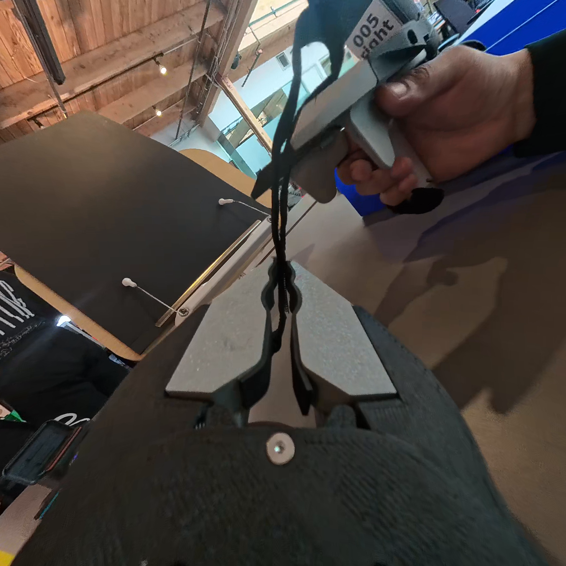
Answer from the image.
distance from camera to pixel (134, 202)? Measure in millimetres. 365
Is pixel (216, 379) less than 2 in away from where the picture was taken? nope
